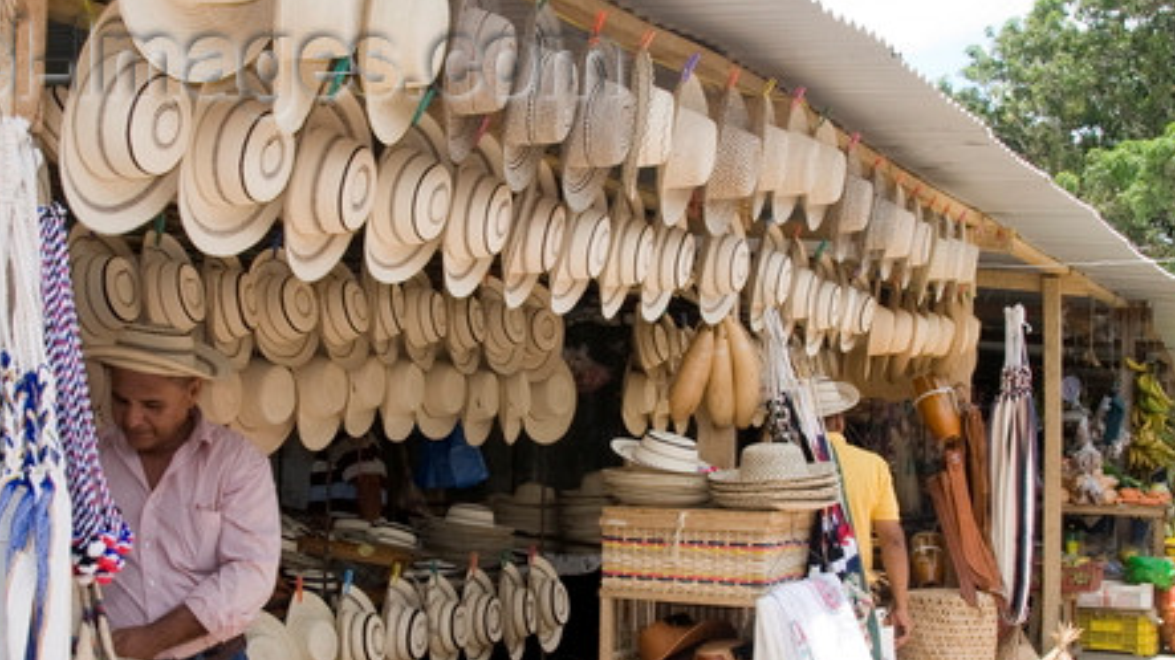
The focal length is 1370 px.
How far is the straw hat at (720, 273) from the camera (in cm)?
431.6
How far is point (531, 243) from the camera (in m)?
3.521
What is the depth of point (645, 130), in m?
3.338
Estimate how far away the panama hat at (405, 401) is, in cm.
422.3
